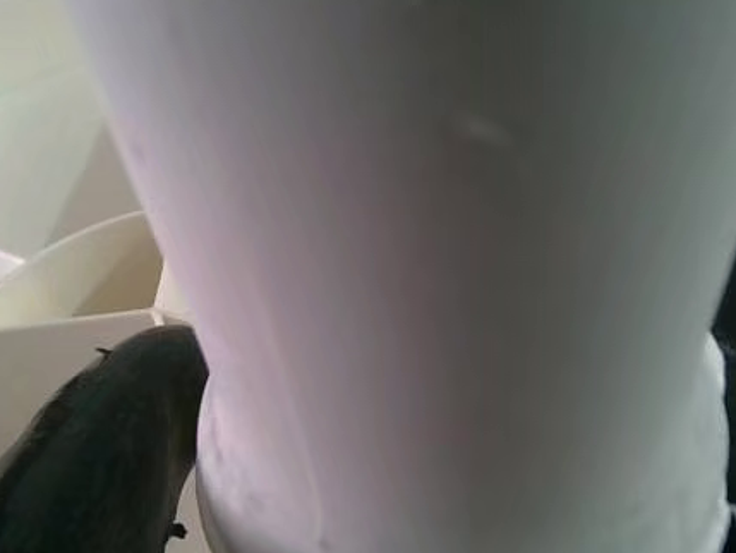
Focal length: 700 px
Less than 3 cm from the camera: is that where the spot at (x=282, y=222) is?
No.
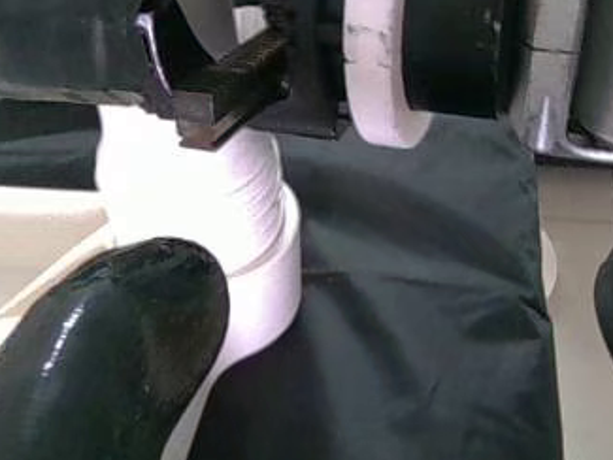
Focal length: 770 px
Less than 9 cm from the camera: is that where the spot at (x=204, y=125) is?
No.
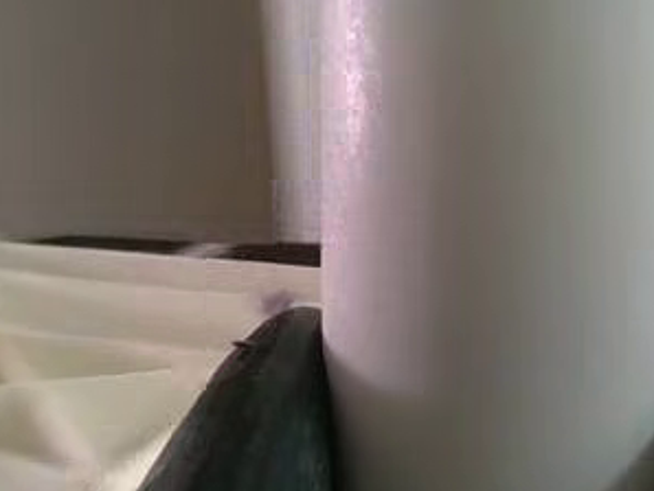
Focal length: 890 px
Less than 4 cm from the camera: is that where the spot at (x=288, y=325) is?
No.
